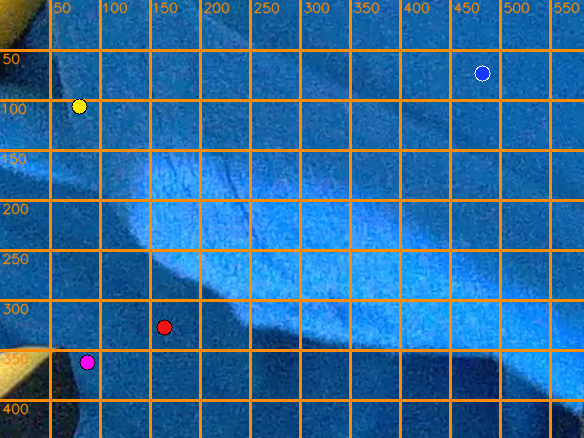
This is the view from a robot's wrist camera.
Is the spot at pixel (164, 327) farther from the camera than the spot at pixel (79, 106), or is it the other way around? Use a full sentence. Of the spot at pixel (164, 327) and the spot at pixel (79, 106), the one farther from the camera is the spot at pixel (164, 327).
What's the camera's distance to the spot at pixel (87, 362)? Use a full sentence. The estimated depth of the spot at pixel (87, 362) from the camera is 15.5 cm.
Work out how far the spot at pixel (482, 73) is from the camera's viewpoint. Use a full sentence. The spot at pixel (482, 73) has a depth from the camera of 14.7 cm.
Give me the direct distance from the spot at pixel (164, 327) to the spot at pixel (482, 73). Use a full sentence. distance from the spot at pixel (164, 327) to the spot at pixel (482, 73) is roughly 8.9 cm
